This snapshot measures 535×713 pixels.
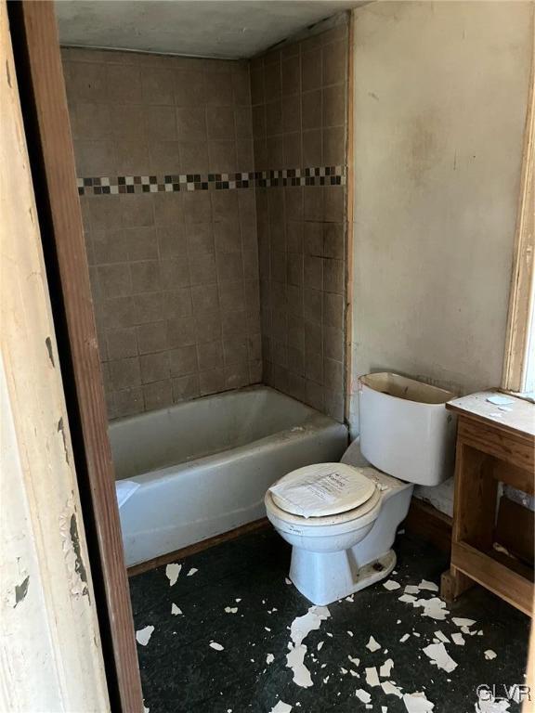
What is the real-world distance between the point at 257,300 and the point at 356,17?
4.98 ft

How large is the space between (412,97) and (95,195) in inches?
59.5

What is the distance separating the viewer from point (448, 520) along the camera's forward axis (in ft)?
7.53

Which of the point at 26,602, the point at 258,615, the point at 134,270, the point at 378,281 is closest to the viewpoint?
the point at 26,602

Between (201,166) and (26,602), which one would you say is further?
(201,166)

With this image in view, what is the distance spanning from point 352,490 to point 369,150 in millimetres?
1386

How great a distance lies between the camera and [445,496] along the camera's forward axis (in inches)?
90.2

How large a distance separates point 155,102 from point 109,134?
28 cm

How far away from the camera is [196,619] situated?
2.04 meters

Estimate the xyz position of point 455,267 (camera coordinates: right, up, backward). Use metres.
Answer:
(0.70, 0.33, -2.07)

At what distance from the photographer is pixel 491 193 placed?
1.89 metres

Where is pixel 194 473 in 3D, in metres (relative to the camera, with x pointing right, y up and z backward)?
(-0.31, -0.50, -2.38)

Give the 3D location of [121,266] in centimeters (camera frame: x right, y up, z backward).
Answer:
(-74, 45, -282)

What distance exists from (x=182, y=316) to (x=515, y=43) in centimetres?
197

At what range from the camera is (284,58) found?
266 cm

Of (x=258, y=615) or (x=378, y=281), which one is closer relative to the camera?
(x=258, y=615)

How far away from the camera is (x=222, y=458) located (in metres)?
2.46

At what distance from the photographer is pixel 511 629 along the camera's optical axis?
193 centimetres

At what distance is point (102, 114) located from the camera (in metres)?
2.62

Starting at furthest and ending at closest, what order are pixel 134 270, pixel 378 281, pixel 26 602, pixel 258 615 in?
pixel 134 270 > pixel 378 281 > pixel 258 615 > pixel 26 602

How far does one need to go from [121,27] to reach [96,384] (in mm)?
2222

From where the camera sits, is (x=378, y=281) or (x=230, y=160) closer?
(x=378, y=281)

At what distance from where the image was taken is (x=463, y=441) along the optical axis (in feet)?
6.22
